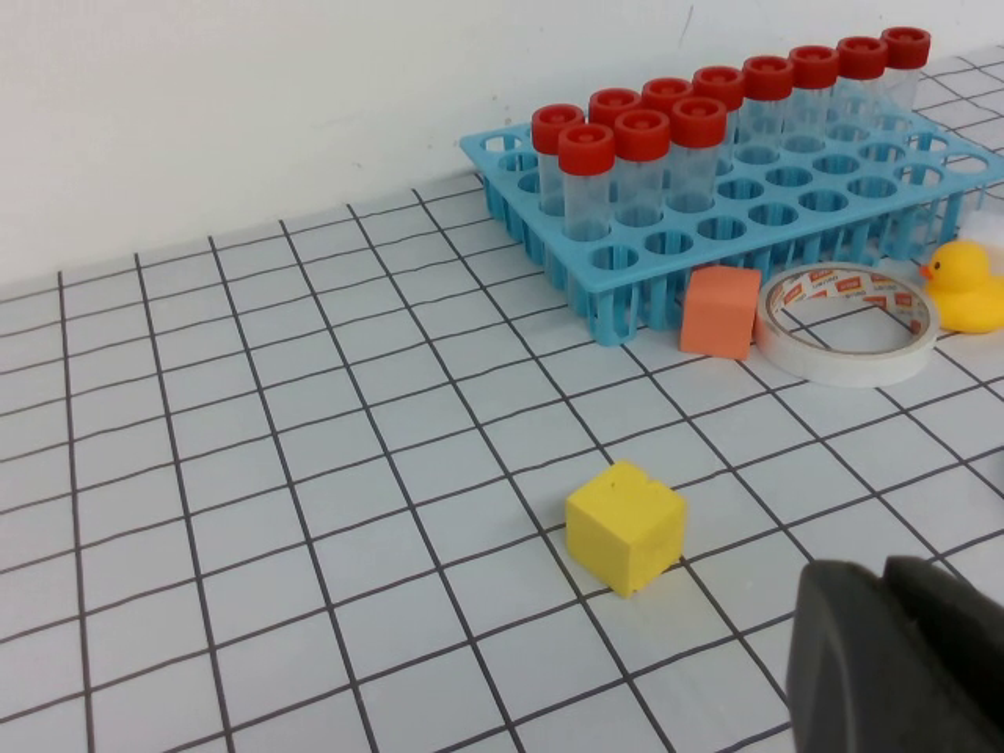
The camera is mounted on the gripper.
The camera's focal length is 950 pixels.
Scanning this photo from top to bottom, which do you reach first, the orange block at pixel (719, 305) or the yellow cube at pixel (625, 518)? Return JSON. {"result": "the orange block"}
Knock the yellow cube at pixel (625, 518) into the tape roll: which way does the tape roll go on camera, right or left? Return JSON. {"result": "right"}
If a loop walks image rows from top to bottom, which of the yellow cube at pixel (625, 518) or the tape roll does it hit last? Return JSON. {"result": "the yellow cube"}
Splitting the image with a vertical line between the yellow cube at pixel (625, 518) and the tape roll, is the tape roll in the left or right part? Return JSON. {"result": "right"}
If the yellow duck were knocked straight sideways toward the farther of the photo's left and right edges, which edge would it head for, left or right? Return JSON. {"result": "left"}
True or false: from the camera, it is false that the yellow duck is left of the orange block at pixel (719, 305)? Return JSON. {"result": "true"}
